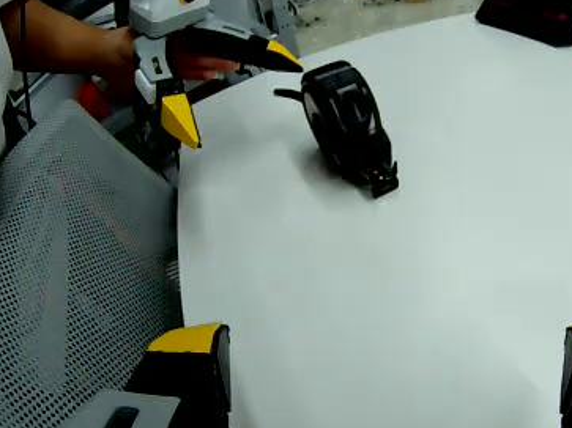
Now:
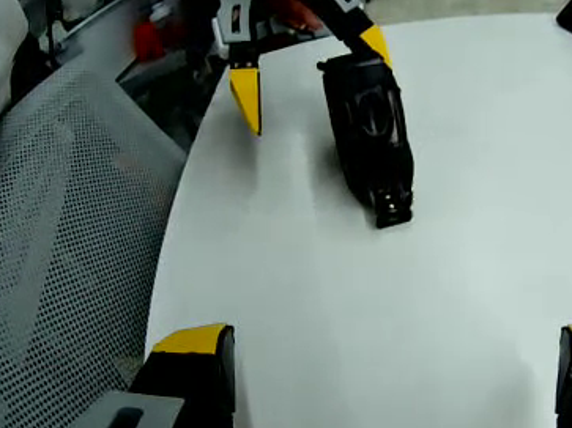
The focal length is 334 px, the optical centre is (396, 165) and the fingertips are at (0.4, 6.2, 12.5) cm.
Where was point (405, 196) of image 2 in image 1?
[390, 168]
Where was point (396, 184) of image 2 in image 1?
[380, 163]
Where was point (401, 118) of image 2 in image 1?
[375, 109]
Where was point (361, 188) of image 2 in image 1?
[352, 170]
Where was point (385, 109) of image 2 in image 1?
[363, 100]
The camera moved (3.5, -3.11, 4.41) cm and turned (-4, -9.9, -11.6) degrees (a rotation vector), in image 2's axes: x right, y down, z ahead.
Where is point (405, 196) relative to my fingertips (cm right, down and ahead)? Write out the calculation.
Match in image 1: (390, 168)
Lens distortion: small
Without the rotation = (390, 168) rotated by (4, 9.9, 11.6) degrees = (450, 149)
Parallax in y = 149 - 196 = -47 px
Pixels from centre = 149 - 165 = -16 px
Depth = (focal length * move down - pixels from centre * move ahead) / parallax = (334 * (-3.11) - (-16) * 4.41) / (-47) = (-1038.74 - (-70.56)) / (-47) = -968.18 / (-47) = 20.6 cm
Right of the camera = (x - centre x) * depth / focal length = (405 - 396) * 20.6 / 334 = 0.6 cm
Down from the camera = (y - centre y) * depth / focal length = (196 - 165) * 20.6 / 334 = 1.9 cm
Offset = (right, down, depth) - fingertips = (0.6, 1.9, 20.6) - (0.4, 6.2, 12.5) = (0.2, -4.3, 8.1) cm
Between the fingers? no
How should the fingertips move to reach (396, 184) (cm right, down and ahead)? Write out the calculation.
Match in image 1: (380, 163)
Lens distortion: small
Without the rotation = (380, 163) rotated by (4, 9.9, 11.6) degrees = (441, 142)
Parallax in x = 441 - 396 = 45 px
Pixels from centre = 441 - 396 = 45 px
Depth = (focal length * move right - pixels from centre * move ahead) / parallax = (334 * 3.5 - 45 * 4.41) / 45 = (1169 - 198.45) / 45 = 970.55 / 45 = 21.6 cm
Right of the camera = (x - centre x) * depth / focal length = (396 - 396) * 21.6 / 334 = 0.0 cm
Down from the camera = (y - centre y) * depth / focal length = (184 - 165) * 21.6 / 334 = 1.2 cm
Offset = (right, down, depth) - fingertips = (0.0, 1.2, 21.6) - (0.4, 6.2, 12.5) = (-0.4, -5.0, 9.1) cm
Between the fingers? no
